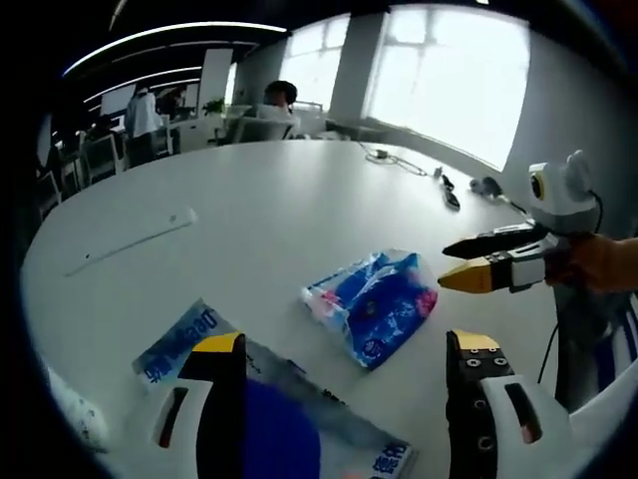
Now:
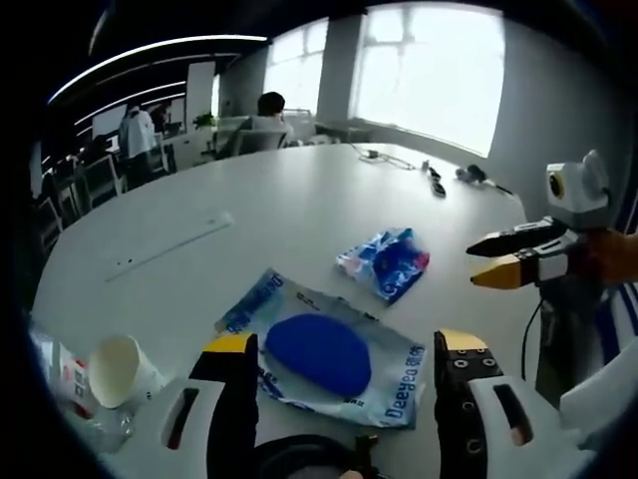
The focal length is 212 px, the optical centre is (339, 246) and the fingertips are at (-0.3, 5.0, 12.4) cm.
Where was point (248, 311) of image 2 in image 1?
[169, 356]
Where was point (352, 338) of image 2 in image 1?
[298, 426]
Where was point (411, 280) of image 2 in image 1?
[406, 333]
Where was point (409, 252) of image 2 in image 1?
[410, 289]
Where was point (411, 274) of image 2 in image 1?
[408, 321]
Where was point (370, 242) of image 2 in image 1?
[358, 268]
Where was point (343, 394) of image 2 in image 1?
out of view
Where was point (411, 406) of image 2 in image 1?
out of view
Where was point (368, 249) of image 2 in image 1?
[352, 279]
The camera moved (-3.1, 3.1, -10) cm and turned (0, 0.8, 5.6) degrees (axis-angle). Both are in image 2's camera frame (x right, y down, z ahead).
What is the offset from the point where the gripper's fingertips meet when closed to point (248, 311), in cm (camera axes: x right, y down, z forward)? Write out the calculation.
Match in image 1: (169, 356)
Lens distortion: too large to triangulate
Depth: about 21.2 cm
Right of the camera: about -10.1 cm
Down from the camera: about 7.3 cm
From the fingertips = (right, down, depth) - fingertips = (-10.1, 7.3, 21.2) - (-0.3, 5.0, 12.4) = (-9.8, 2.3, 8.8) cm
Between the fingers? no
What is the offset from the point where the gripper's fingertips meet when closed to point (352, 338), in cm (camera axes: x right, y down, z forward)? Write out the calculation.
Match in image 1: (298, 426)
Lens distortion: too large to triangulate
Depth: about 20.7 cm
Right of the camera: about 1.4 cm
Down from the camera: about 9.7 cm
From the fingertips = (right, down, depth) - fingertips = (1.4, 9.7, 20.7) - (-0.3, 5.0, 12.4) = (1.7, 4.7, 8.3) cm
Between the fingers? no
